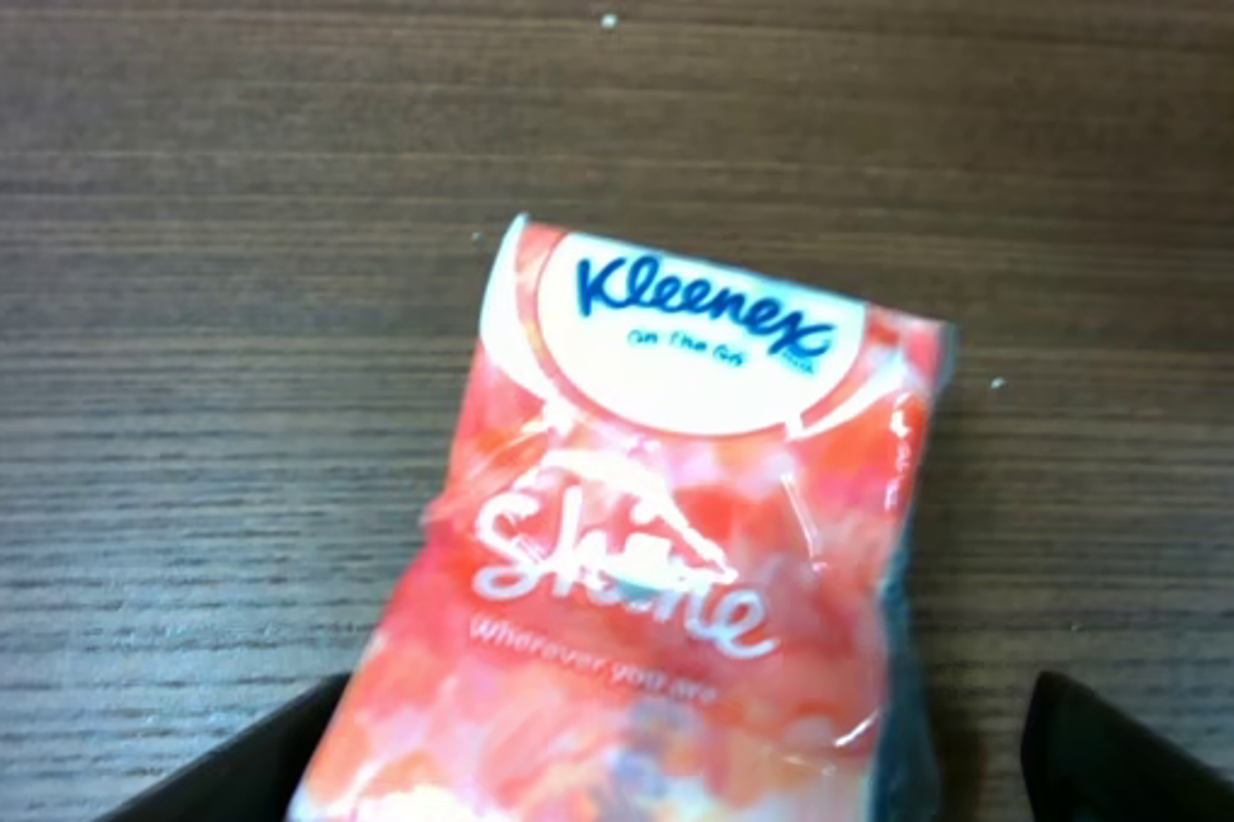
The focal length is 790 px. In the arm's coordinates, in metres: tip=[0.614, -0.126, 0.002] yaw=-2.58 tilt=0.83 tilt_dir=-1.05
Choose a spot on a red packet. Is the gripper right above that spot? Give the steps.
Red packet: at (636, 706)
Spot straight below the gripper: (696, 716)
Offset right in the image ≈ -0.007 m
Offset up in the image ≈ 0.001 m
Image right, in the arm's axes = (cos(yaw), sin(yaw)) = (cos(-2.58), sin(-2.58)) = (-0.846, -0.533)
Image up, in the arm's axes = (-sin(yaw), cos(yaw)) = (0.533, -0.846)
Move = offset right × image right + offset up × image up = -0.007 × (-0.846, -0.533) + 0.001 × (0.533, -0.846) = (0.006, 0.003) m
Target = tip + move = (0.614, -0.126) + (0.006, 0.003) = (0.620, -0.123) m
Length of the move = √(0.006² + 0.003²) = 0.007 m
Lined up (within 0.02 m)? 0.007 < 0.02, so yes
